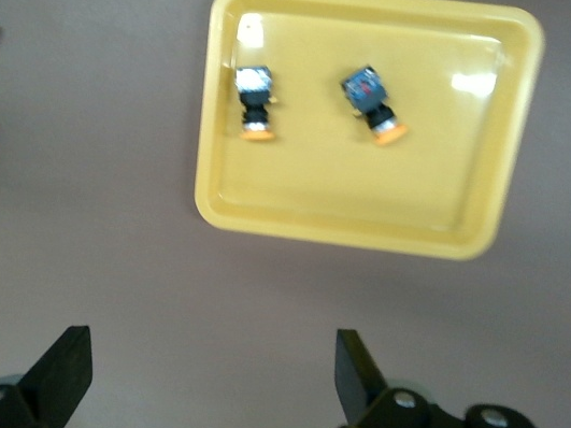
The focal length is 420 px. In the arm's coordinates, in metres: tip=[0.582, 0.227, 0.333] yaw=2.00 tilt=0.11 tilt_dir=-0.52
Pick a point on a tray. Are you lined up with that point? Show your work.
Tray: pixel (350, 232)
Where the gripper would land: (257, 186)
Gap right in the image ≈ 0.106 m
Gap up in the image ≈ -0.051 m
Image right, in the arm's axes = (cos(yaw), sin(yaw)) = (cos(2.00), sin(2.00)) = (-0.416, 0.909)
Image up, in the arm's axes = (-sin(yaw), cos(yaw)) = (-0.909, -0.416)
Move = gap right × image right + gap up × image up = 0.106 × (-0.416, 0.909) + (-0.051) × (-0.909, -0.416) = (0.002, 0.118) m
Goal = tip + move = (0.582, 0.227) + (0.002, 0.118) = (0.584, 0.345) m
Distance to move = √(0.002² + 0.118²) = 0.118 m
Lined up (within 0.02 m)? 0.118 ≥ 0.02, so no
